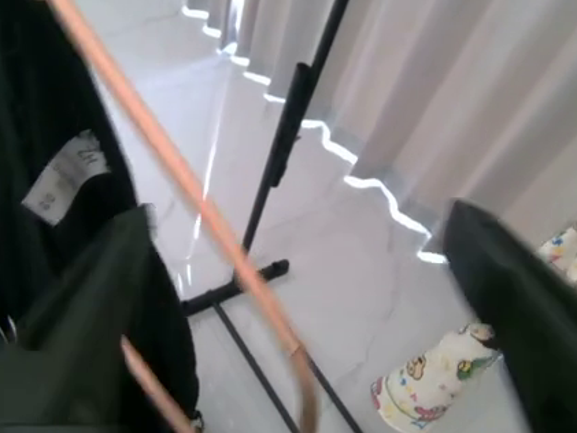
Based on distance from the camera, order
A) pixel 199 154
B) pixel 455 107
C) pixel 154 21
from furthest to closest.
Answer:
pixel 154 21 > pixel 199 154 > pixel 455 107

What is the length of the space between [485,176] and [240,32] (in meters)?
1.253

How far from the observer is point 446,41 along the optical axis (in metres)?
1.269

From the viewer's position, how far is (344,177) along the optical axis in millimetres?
1705

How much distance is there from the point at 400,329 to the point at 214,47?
149.6 cm

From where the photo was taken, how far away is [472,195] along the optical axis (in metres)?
1.338

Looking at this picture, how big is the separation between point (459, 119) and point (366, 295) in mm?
592

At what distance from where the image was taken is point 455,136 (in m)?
1.324

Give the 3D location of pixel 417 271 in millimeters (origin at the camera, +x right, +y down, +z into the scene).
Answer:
(429, 184, 1505)

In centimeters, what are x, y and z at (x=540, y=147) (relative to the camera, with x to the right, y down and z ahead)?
(63.9, -17.6, 115.5)

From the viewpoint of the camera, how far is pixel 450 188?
1.423 metres

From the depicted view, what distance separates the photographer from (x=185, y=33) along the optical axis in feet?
6.791

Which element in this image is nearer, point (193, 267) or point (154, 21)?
point (193, 267)

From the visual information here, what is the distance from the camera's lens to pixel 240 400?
111.3 centimetres

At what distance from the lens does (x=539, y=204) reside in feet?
3.952

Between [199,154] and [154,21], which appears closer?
[199,154]

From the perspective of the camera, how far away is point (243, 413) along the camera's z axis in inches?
43.14

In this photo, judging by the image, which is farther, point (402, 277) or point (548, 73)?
point (402, 277)

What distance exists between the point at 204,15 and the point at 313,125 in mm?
868

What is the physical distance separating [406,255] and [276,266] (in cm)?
47.2

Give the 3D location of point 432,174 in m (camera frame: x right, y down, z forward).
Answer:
(0.455, -0.134, 1.434)

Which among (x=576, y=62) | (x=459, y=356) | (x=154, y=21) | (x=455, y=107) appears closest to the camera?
(x=459, y=356)

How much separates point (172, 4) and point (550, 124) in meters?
1.832
